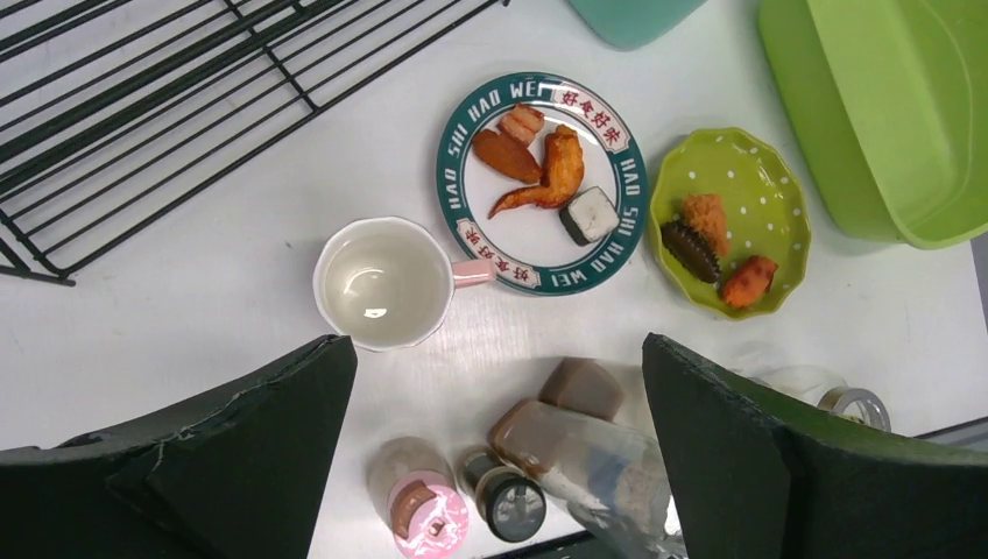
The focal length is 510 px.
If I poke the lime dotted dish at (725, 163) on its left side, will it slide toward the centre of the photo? no
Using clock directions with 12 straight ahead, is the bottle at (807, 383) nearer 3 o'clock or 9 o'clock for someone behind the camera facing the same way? 3 o'clock
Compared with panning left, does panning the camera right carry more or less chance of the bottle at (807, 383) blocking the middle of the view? more
